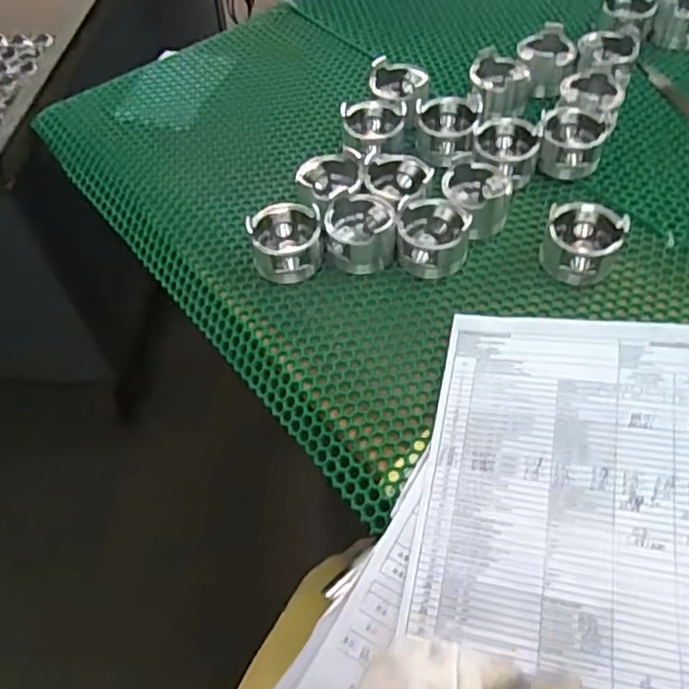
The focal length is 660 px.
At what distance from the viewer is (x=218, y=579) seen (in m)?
0.877

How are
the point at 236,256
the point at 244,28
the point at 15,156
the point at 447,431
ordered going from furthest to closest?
the point at 244,28 → the point at 15,156 → the point at 236,256 → the point at 447,431

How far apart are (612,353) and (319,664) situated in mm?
302

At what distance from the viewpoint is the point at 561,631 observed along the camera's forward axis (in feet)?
1.320

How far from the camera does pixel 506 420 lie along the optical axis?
0.486 meters

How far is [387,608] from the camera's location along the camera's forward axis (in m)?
0.424

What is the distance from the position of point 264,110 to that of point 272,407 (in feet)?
1.283

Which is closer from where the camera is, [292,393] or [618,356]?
[618,356]

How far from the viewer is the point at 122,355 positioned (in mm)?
1195

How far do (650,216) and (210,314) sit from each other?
0.425m

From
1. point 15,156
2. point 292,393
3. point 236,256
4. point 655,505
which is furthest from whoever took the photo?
point 15,156

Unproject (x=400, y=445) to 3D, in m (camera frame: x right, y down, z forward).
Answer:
(0.042, 0.077, 0.502)

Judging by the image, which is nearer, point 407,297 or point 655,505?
point 655,505

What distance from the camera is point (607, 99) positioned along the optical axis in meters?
0.664

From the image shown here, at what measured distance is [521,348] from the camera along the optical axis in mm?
514

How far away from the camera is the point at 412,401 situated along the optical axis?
0.525m

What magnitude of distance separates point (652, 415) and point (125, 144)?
1.968 feet

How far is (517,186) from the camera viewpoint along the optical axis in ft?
2.164

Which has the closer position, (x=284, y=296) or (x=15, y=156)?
(x=284, y=296)

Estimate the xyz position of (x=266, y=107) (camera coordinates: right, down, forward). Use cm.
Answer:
(-9.1, -27.6, 76.5)

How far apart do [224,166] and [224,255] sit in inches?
5.24

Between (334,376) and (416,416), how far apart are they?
0.075m

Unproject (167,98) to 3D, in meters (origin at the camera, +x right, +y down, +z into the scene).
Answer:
(-0.212, -0.294, 0.782)
